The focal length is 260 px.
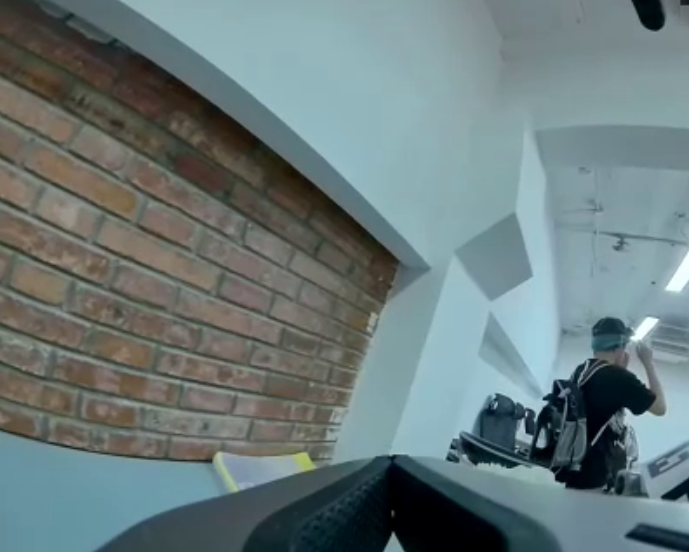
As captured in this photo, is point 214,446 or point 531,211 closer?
point 214,446

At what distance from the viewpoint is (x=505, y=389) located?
1.976 m

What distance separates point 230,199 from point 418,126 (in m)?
0.527

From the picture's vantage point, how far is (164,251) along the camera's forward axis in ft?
1.478

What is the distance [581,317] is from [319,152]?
17.012 feet

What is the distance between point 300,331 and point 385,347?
268 mm

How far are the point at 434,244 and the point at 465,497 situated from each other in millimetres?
767

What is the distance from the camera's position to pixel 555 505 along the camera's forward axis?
0.040m

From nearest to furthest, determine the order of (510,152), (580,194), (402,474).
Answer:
(402,474), (510,152), (580,194)

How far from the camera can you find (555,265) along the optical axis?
264.3cm

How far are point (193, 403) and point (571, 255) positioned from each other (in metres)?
3.708

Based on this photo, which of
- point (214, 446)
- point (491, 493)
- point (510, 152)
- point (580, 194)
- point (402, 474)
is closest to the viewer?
point (491, 493)

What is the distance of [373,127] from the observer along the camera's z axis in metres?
0.583

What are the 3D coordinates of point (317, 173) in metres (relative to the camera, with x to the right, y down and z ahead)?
(-0.059, -0.216, 0.556)

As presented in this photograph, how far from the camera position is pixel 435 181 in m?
0.760

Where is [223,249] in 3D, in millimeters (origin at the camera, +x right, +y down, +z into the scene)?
(-241, -56, 522)

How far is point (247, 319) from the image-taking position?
556 mm

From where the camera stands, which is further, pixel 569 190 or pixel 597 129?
pixel 569 190

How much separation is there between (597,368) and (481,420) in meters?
0.994

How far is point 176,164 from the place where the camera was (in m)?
0.456

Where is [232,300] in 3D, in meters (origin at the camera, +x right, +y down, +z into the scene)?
(-0.232, 0.045, 0.534)

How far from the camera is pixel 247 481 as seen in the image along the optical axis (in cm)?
42.7

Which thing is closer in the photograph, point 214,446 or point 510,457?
point 214,446
